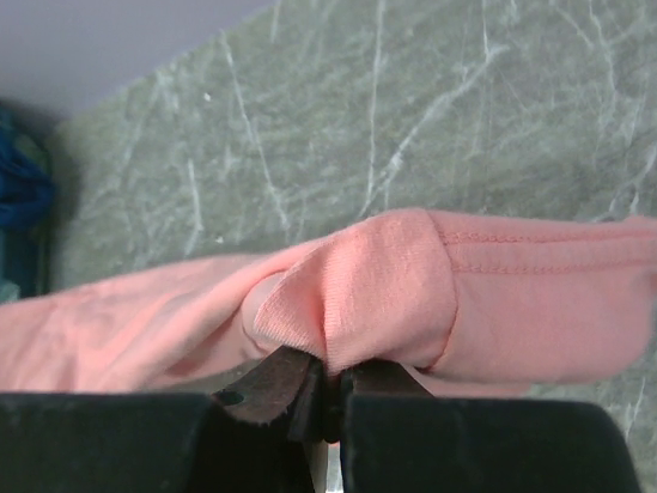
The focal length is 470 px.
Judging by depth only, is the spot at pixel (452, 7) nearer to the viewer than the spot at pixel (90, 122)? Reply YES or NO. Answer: YES
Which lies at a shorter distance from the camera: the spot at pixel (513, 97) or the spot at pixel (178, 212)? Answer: Of the spot at pixel (513, 97) and the spot at pixel (178, 212), nearest the camera position is the spot at pixel (513, 97).
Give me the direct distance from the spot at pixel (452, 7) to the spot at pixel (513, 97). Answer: The vector from the spot at pixel (452, 7) to the spot at pixel (513, 97) has a length of 125 mm.
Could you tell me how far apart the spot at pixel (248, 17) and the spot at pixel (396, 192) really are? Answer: The distance from the spot at pixel (248, 17) to the spot at pixel (396, 192) is 336 mm.
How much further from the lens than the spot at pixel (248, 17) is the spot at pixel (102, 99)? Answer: Compared with the spot at pixel (248, 17), the spot at pixel (102, 99) is farther from the lens by 128 mm.
